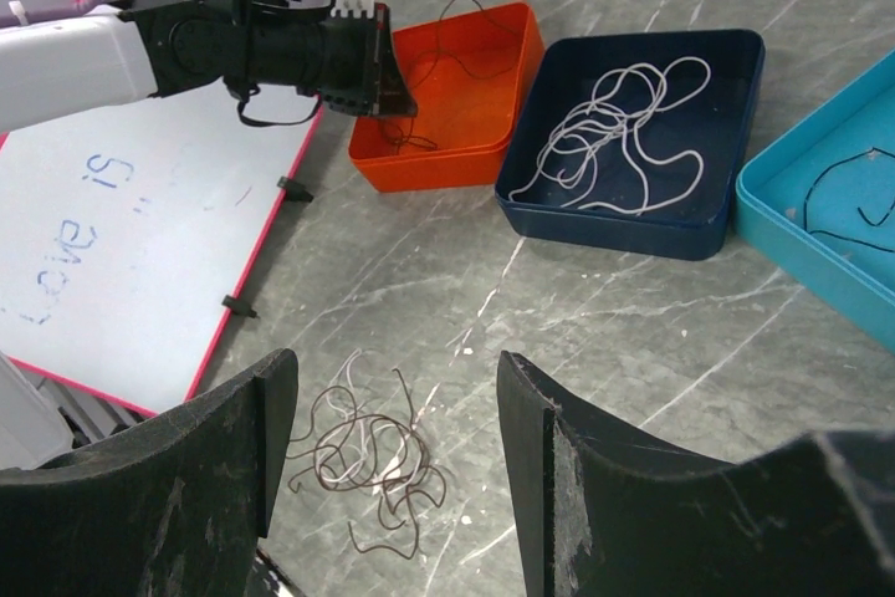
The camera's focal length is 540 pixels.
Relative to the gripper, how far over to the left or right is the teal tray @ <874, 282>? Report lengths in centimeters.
28.5 cm right.
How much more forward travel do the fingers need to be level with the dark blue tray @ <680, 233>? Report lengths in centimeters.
Around 21.3 cm.
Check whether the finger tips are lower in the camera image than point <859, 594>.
No.
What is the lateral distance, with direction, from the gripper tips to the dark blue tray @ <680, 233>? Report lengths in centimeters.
20.2 cm right.
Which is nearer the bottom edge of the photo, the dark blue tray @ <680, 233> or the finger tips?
The finger tips.
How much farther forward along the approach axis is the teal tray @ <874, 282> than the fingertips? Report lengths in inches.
Around 5.3 in.
